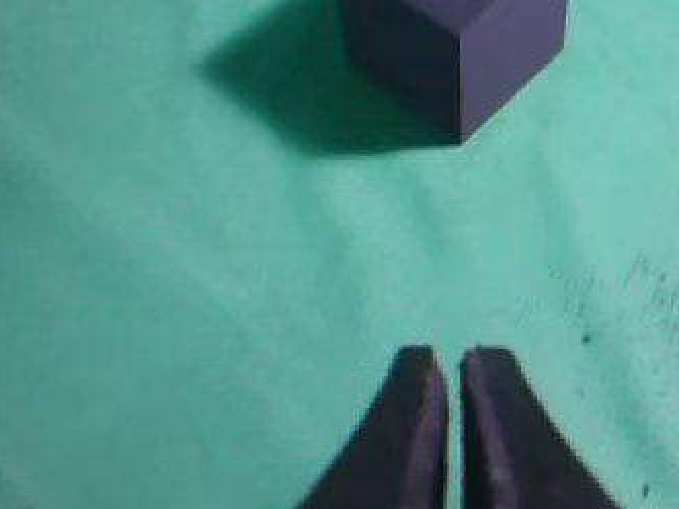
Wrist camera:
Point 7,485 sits 0.42 m from the camera.
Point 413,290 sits 0.45 m from the camera.
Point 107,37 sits 0.54 m from the camera.
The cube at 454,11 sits 0.42 m from the camera.
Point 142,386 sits 0.44 m from the camera.
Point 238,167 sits 0.49 m from the camera.
